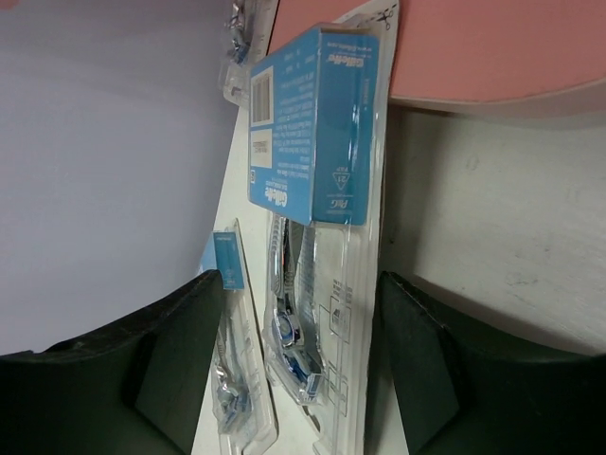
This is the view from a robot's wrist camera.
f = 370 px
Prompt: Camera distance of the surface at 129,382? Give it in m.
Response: Estimated at 0.072 m.

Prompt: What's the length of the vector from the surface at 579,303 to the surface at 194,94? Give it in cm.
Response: That's roughly 40.8 cm.

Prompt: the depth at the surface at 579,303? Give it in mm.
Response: 93 mm from the camera.

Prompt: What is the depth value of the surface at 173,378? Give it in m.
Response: Looks like 0.095 m.

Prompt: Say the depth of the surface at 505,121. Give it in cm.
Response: The depth is 11.6 cm.

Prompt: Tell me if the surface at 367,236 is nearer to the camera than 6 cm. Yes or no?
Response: No

